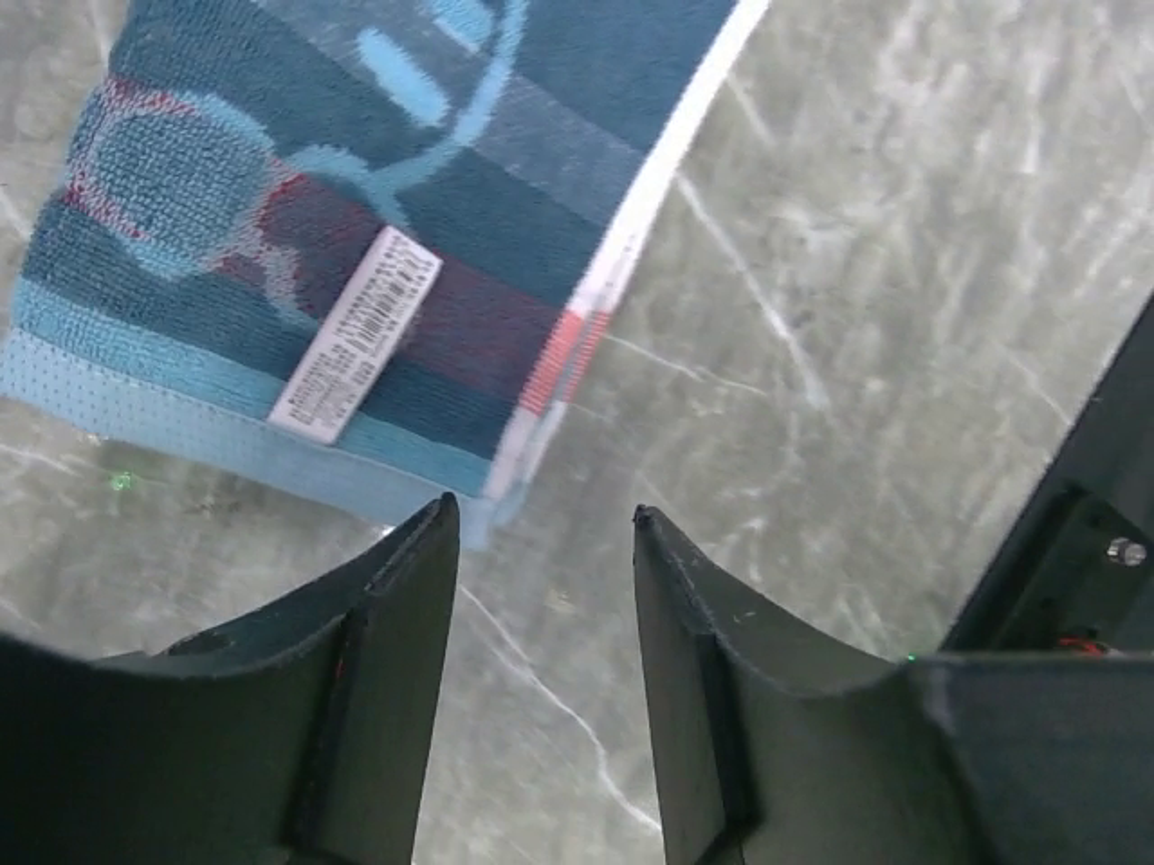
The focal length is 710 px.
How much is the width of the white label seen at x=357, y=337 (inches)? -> Around 0.6in, I'd say.
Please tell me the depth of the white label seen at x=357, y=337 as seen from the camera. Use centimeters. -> Depth: 16.8cm.
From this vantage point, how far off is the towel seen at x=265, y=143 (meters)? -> Its depth is about 0.153m.
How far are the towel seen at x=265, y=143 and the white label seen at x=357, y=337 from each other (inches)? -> It comes to 1.8in.
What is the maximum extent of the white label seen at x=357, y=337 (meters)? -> Best guess, 0.054m.
